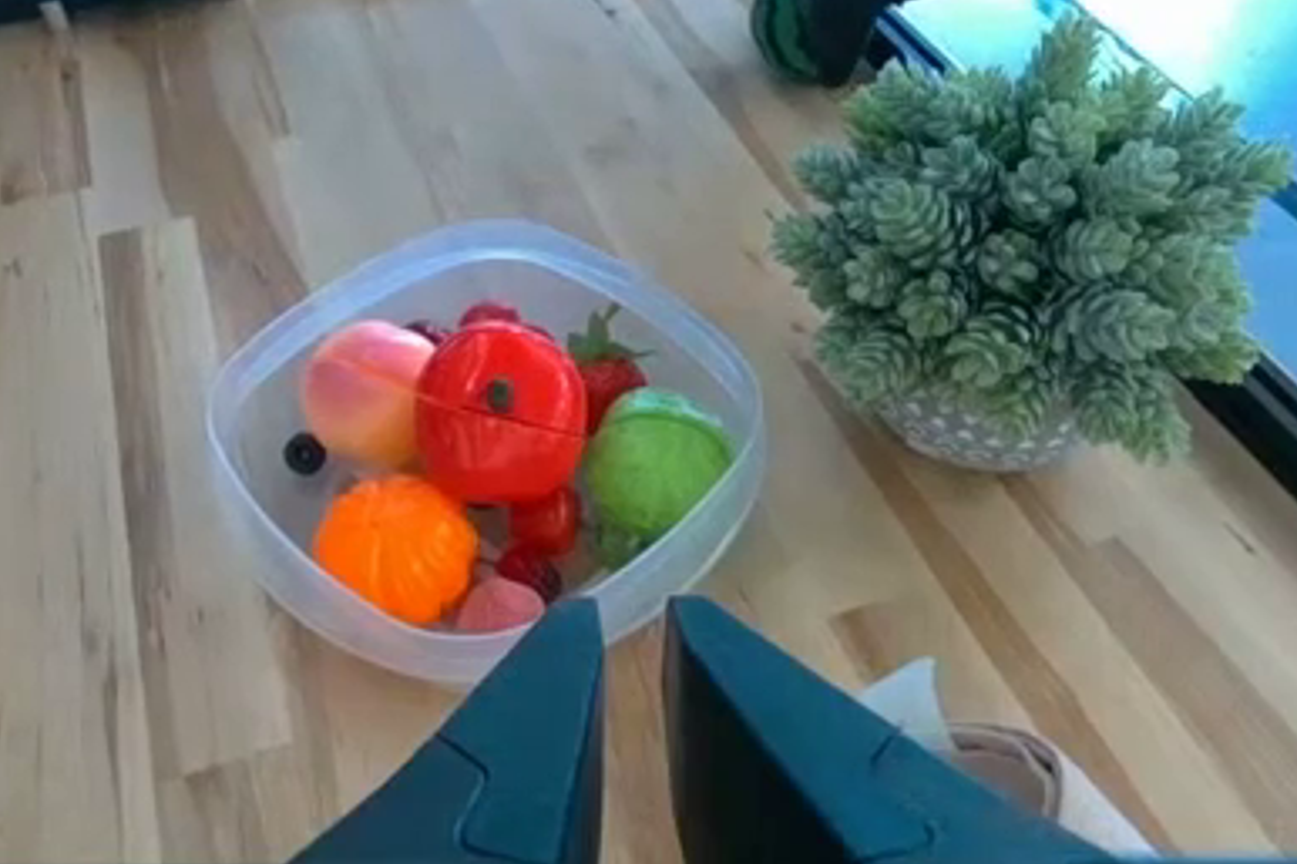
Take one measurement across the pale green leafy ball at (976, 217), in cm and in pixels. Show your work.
True span ≈ 13.8 cm
Edges: (804, 190), (1239, 259)
Span in the image = sqrt((1239 - 804)^2 + (259 - 190)^2) = 440 px
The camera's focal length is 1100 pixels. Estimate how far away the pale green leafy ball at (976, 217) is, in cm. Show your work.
Distance from the camera = focal length * true span / span in the image = 1100 * 13.8 / 440 = 34.5 cm
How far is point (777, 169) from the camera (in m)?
0.574
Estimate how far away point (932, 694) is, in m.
0.366
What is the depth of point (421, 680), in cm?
37.1
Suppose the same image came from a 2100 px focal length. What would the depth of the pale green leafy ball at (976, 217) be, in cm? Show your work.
Distance from the camera = focal length * true span / span in the image = 2100 * 13.8 / 440 = 65.9 cm
